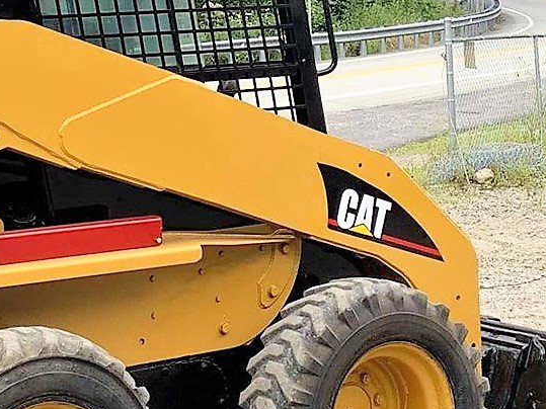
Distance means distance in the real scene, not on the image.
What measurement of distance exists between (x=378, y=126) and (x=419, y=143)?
176cm

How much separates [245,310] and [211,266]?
0.21 m

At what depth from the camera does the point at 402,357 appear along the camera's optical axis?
4793mm

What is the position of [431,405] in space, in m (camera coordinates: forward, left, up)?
(4.88, -0.52, -0.67)

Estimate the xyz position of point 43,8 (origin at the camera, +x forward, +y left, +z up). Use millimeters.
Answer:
(4437, 706, 603)

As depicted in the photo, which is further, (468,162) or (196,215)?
(468,162)

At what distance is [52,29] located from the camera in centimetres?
437

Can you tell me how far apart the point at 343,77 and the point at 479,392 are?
1934 centimetres

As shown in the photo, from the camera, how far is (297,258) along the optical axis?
4.78 m

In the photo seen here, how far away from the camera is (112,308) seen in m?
4.36

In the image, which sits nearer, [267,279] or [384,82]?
[267,279]

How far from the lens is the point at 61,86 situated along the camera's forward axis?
4048 millimetres

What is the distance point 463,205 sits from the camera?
41.1ft

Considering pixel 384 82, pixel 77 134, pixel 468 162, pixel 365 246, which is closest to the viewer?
pixel 77 134

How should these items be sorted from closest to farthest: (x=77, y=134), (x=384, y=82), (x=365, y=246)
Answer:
(x=77, y=134), (x=365, y=246), (x=384, y=82)

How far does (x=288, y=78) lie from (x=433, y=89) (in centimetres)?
1737

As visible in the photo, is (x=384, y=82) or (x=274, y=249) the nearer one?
(x=274, y=249)

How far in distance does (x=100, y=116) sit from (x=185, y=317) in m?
0.77

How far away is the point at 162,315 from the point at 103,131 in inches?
26.5

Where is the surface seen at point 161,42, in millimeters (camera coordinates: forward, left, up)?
(4714, 362, 528)

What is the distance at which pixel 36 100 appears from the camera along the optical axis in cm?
399

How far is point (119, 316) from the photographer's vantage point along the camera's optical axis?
4.38m

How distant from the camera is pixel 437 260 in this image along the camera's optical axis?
5.14 m
